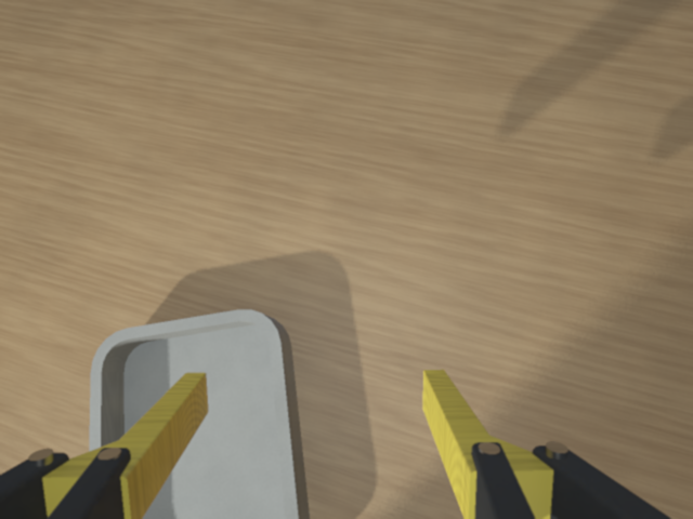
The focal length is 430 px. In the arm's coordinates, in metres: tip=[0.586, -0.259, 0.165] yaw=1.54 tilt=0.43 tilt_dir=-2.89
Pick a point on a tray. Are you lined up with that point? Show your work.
Tray: at (234, 424)
Where the gripper would land: (343, 384)
Gap right in the picture ~ -0.056 m
Gap up in the picture ~ -0.019 m
Picture right, in the arm's axes = (cos(yaw), sin(yaw)) = (cos(1.54), sin(1.54)) = (0.031, 1.000)
Picture up, in the arm's axes = (-sin(yaw), cos(yaw)) = (-1.000, 0.031)
Move = gap right * picture right + gap up * picture up = -0.056 * (0.031, 1.000) + (-0.019) * (-1.000, 0.031) = (0.017, -0.057) m
New position = tip + move = (0.586, -0.259) + (0.017, -0.057) = (0.603, -0.316) m
Length of the move = sqrt(0.017**2 + (-0.057)**2) = 0.059 m
Lined up (within 0.02 m)? 0.059 >= 0.02, so no
